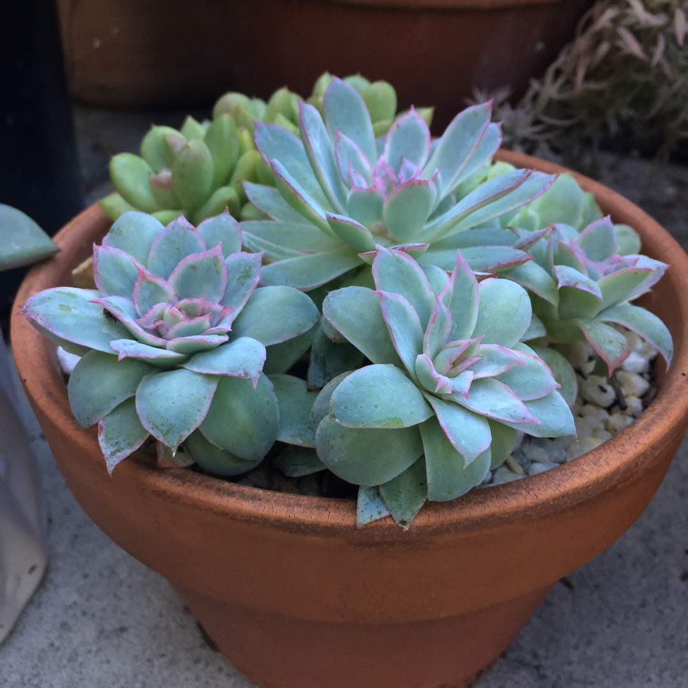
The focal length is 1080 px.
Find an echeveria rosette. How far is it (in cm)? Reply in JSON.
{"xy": [374, 188], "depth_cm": 33.2}
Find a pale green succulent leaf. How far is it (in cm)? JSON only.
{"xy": [322, 156], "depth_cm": 34.8}
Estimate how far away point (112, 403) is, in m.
0.305
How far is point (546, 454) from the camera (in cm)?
36.2
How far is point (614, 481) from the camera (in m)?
0.315
